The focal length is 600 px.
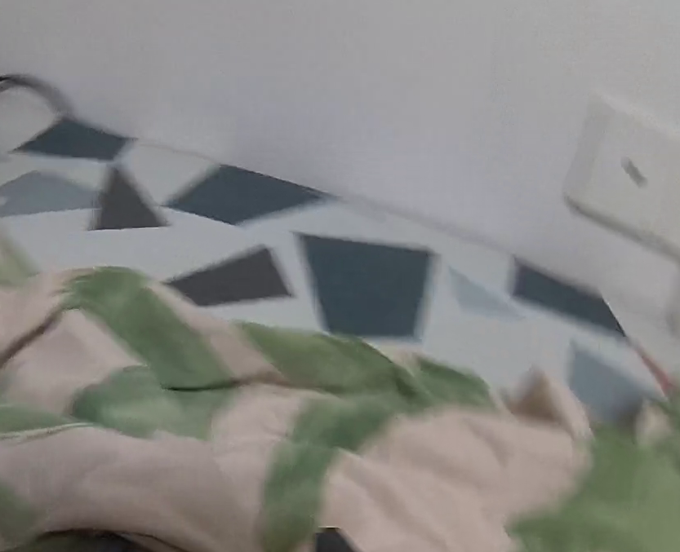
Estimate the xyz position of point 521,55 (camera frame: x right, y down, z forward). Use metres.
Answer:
(0.144, -0.174, 0.440)

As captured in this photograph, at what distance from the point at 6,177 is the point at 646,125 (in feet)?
1.70

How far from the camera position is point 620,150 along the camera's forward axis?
445 mm

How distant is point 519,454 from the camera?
0.803 ft

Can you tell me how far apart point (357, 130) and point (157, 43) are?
0.643 ft

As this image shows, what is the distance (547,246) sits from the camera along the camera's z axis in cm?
49.6

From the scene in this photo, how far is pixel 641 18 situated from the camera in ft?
1.31

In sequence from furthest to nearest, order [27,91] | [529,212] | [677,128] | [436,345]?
1. [27,91]
2. [529,212]
3. [677,128]
4. [436,345]

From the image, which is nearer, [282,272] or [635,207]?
[282,272]

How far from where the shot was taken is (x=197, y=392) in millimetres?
252

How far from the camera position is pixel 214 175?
1.668ft

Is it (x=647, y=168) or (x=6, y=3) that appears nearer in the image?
(x=647, y=168)

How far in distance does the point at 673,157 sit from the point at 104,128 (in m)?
0.51

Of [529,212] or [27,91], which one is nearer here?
[529,212]

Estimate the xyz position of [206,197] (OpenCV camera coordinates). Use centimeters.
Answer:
(-10.2, -6.3, 47.0)

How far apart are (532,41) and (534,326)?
216mm

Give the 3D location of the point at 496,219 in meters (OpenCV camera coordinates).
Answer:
(0.131, -0.050, 0.501)

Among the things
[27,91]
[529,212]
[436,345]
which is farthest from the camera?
[27,91]

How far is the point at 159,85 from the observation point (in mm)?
530

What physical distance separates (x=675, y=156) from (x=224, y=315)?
1.209 ft

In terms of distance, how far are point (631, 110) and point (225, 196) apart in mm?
330

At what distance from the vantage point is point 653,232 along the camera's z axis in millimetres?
460

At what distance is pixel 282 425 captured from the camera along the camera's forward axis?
24.7cm
